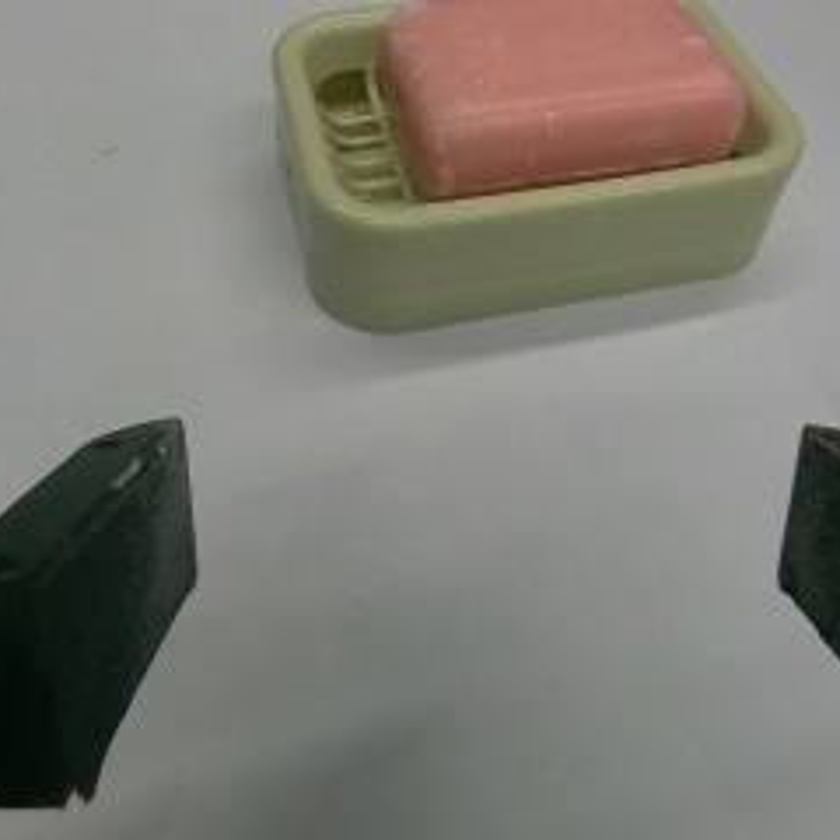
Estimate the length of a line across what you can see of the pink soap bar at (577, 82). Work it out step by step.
True span ≈ 7.6 cm
Edge pixels: (393, 105), (723, 64)
Apparent span = √((723 - 393)² + (105 - 64)²) = 333 px
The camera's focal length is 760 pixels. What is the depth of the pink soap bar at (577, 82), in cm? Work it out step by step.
Distance = focal length × true span / apparent span = 760 × 7.6 / 333 = 17.3 cm
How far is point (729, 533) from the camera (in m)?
0.16
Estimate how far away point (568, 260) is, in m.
0.18
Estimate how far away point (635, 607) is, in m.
0.15
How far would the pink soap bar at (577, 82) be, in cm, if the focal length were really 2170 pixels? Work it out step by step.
Distance = focal length × true span / apparent span = 2170 × 7.6 / 333 = 49.5 cm
